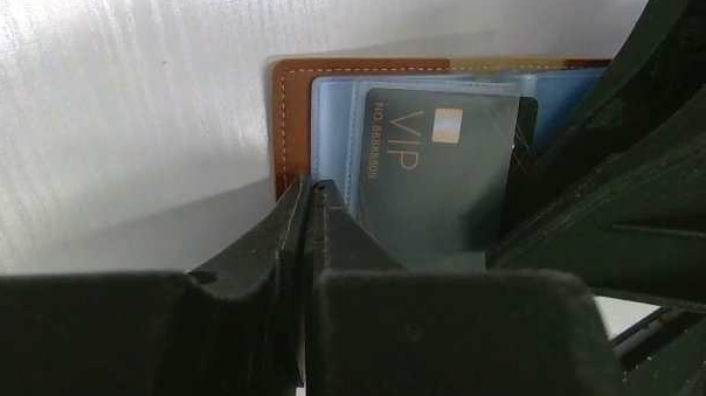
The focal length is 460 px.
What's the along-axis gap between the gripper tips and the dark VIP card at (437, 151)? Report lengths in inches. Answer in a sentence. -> The forward offset of the dark VIP card at (437, 151) from the gripper's fingertips along the tool axis is 0.3 in.
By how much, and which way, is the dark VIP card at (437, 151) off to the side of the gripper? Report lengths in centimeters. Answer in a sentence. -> To line the gripper up with the dark VIP card at (437, 151), it needs to move 3.9 cm right.
